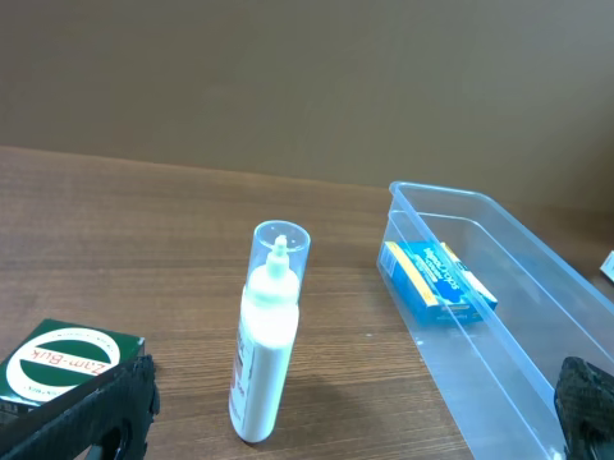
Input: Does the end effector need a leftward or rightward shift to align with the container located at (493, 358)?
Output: For the container located at (493, 358), it's right.
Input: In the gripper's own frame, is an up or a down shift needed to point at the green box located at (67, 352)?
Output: For pointing at the green box located at (67, 352), the required vertical shift in the gripper frame is down.
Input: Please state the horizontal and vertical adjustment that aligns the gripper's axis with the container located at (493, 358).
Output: Move the gripper 8.8 centimetres to the right and 12.2 centimetres down.
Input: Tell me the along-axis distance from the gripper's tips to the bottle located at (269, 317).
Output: 10.2 centimetres along the approach axis.
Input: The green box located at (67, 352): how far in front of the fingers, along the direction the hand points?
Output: Something like 12.3 centimetres.
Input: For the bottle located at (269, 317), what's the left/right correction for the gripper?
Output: 4.6 centimetres to the left, more or less.
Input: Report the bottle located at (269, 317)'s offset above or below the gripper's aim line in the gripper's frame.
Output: The up/down move of the end effector in its own frame that lines it up with the bottle located at (269, 317) is 6.2 centimetres down.
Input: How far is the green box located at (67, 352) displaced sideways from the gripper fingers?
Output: I'd say 17.9 centimetres to the left.
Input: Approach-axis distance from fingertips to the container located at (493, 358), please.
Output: 13.7 centimetres forward.
